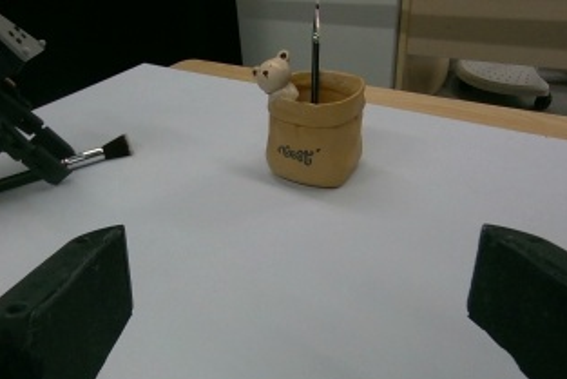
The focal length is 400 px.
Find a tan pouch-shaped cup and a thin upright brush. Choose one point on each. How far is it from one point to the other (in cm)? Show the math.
Tan pouch-shaped cup: at (312, 133), depth ≈ 30.4 cm
Thin upright brush: at (316, 44), depth ≈ 33.7 cm
Offset in the image plane ≈ 8.4 cm
Depth offset = 33.7 − 30.4 = 3.3 cm
Total distance = √(offset in the image plane² + depth offset²) = √(8.4² + 3.3²) = 9.0 cm
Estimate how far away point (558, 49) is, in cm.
118.4
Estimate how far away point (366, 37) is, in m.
1.454
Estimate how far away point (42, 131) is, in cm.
39.6
